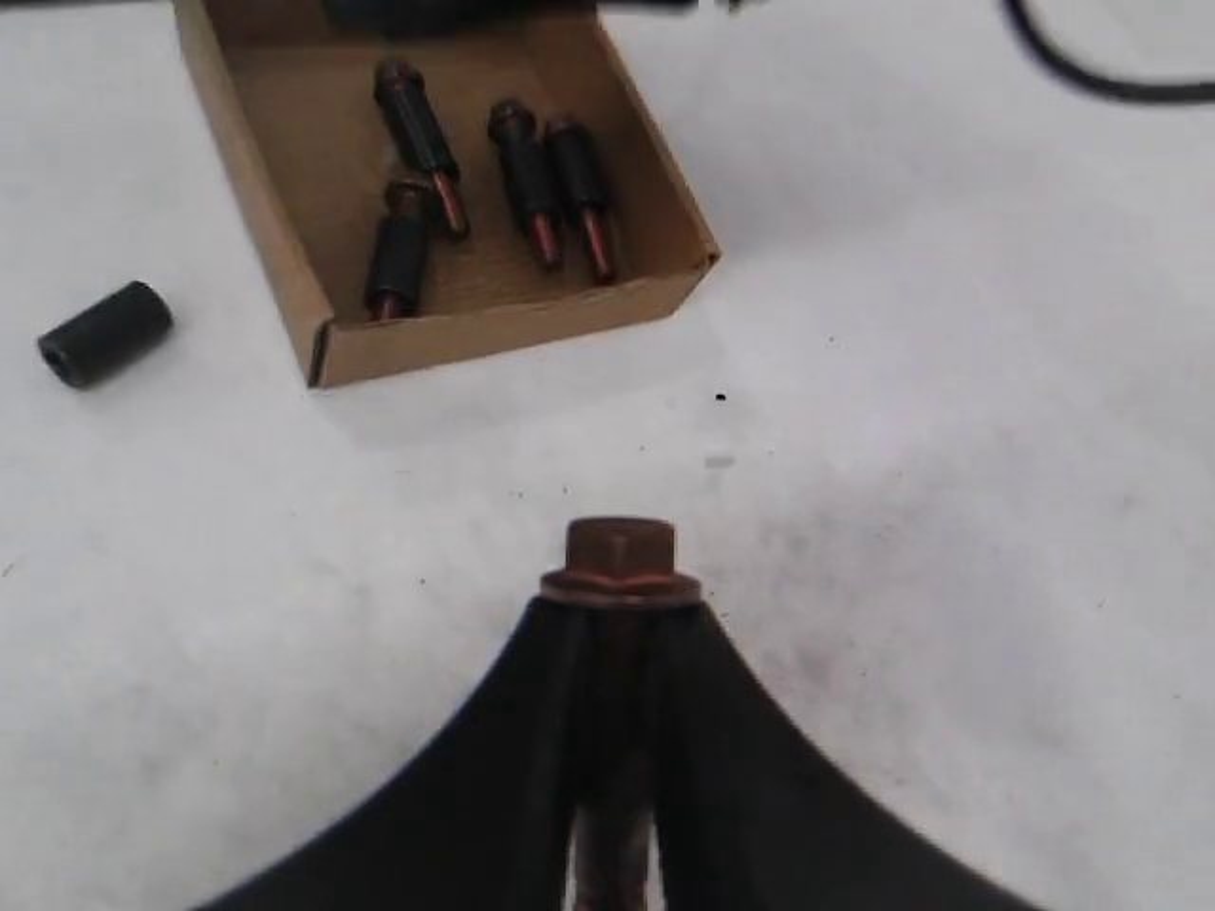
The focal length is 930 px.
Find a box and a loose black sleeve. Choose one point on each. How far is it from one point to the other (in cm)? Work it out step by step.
Box: pixel (500, 334), depth ≈ 34.7 cm
Loose black sleeve: pixel (107, 334), depth ≈ 30.3 cm
Gap in the image plane ≈ 12.0 cm
Depth gap = 34.7 - 30.3 = 4.4 cm
Distance = √(gap in the image plane² + depth gap²) = √(12.0² + 4.4²) = 12.8 cm
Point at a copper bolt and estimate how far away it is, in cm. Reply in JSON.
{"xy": [621, 553], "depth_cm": 11.0}
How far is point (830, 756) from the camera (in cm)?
33.8
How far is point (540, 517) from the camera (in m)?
0.345
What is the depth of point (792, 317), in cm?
44.9
